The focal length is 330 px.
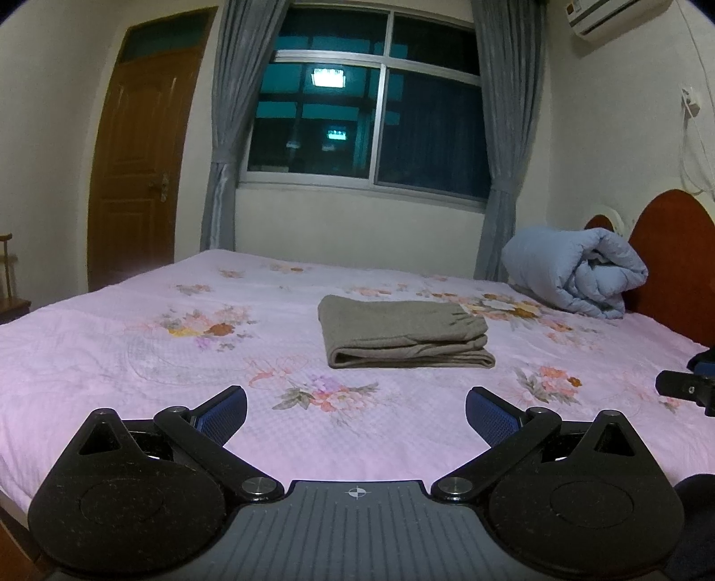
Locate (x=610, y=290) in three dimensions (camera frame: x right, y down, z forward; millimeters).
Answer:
(977, -77, 1019)

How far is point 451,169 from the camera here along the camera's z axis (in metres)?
1.978

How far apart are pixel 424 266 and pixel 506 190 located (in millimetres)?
725

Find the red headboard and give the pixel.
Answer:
(670, 255)

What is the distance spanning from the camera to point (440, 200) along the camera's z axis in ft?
6.606

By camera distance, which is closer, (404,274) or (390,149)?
(404,274)

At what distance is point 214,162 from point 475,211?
5.384 ft

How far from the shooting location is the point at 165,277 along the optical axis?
0.900m

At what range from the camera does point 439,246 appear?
2017mm

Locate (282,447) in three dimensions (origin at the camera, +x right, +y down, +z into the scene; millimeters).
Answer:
(-69, 126, 285)

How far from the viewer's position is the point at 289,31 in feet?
5.444

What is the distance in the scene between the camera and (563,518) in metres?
0.047

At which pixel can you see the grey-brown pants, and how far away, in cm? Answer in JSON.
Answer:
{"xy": [402, 333], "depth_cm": 53.2}

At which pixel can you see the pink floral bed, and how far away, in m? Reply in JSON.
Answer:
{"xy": [134, 358], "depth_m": 0.415}

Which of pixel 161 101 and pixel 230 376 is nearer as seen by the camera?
pixel 230 376

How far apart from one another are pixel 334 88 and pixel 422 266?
130.7 centimetres

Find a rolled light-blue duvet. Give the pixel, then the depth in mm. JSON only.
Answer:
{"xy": [577, 272], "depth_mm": 1027}

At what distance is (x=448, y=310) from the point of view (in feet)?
2.187

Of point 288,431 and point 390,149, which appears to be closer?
point 288,431

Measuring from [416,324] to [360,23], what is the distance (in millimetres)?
2283

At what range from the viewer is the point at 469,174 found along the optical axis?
198.7 centimetres
